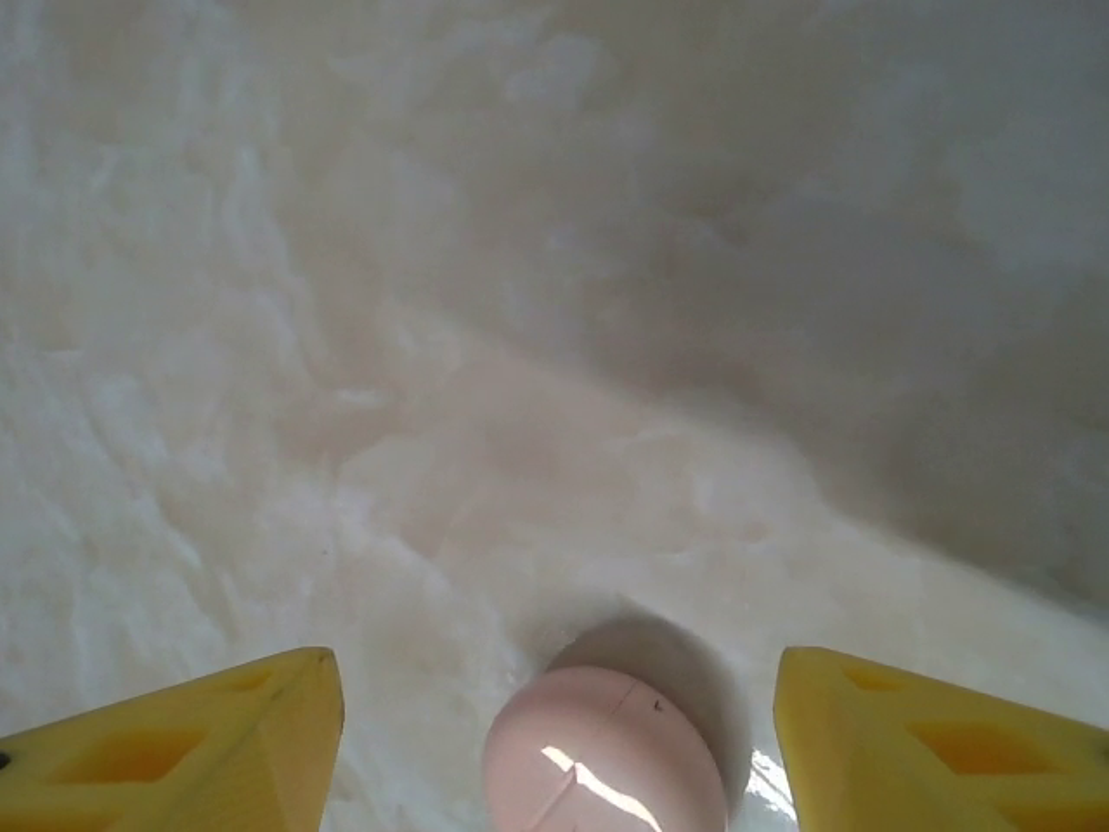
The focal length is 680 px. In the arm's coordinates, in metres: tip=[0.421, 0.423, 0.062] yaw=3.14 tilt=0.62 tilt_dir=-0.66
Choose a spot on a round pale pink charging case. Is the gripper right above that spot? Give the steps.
Round pale pink charging case: pixel (591, 753)
Going straight down, the gripper lands at: (672, 585)
Error right in the picture ≈ -0.007 m
Error up in the picture ≈ -0.025 m
Picture right, in the arm's axes = (cos(yaw), sin(yaw)) = (cos(3.14), sin(3.14)) = (-1.000, 0.002)
Picture up, in the arm's axes = (-sin(yaw), cos(yaw)) = (-0.002, -1.000)
Move = error right × picture right + error up × picture up = -0.007 × (-1.000, 0.002) + (-0.025) × (-0.002, -1.000) = (0.007, 0.025) m
Target = tip + move = (0.421, 0.423) + (0.007, 0.025) = (0.428, 0.448) m
Length of the move = √(0.007² + 0.025²) = 0.026 m
Lined up (within 0.02 m)? 0.026 ≥ 0.02, so no
